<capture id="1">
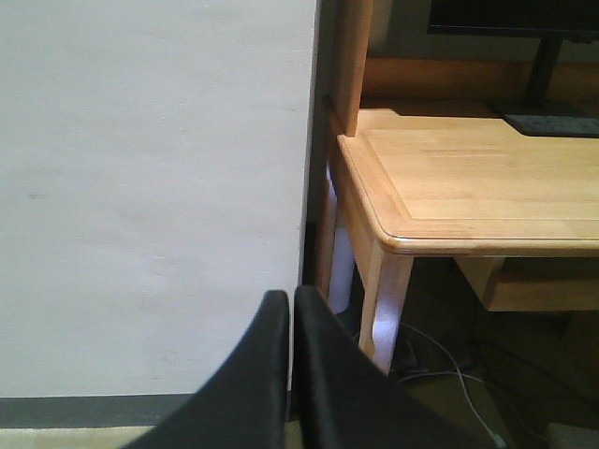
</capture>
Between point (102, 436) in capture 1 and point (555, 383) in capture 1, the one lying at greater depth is point (555, 383) in capture 1.
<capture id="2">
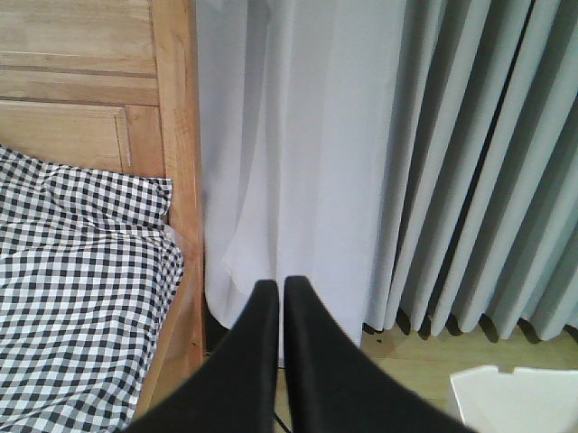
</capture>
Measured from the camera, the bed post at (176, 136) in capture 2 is 85 centimetres away.
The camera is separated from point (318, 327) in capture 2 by 9 centimetres.
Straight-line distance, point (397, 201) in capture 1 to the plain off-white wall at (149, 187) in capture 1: 41 centimetres.
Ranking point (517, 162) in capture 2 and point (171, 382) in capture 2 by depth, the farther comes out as point (517, 162) in capture 2.
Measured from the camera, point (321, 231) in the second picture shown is 104 centimetres away.
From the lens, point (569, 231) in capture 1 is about 54 centimetres away.
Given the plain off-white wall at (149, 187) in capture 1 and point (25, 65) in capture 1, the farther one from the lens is the plain off-white wall at (149, 187) in capture 1.
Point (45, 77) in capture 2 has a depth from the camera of 81 centimetres.
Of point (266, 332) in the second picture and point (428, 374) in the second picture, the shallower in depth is point (266, 332) in the second picture.
